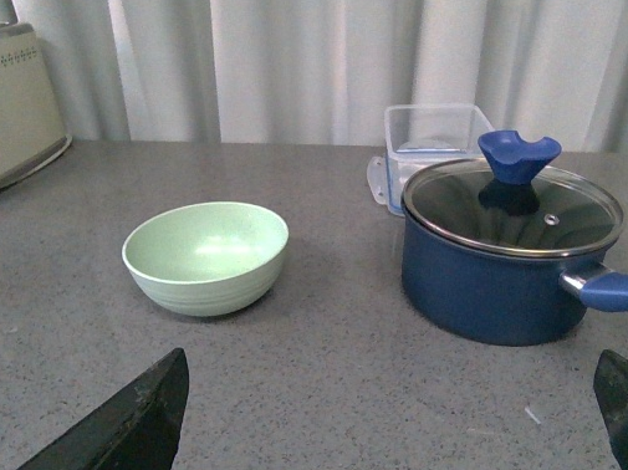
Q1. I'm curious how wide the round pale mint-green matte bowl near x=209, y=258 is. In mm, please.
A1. 125

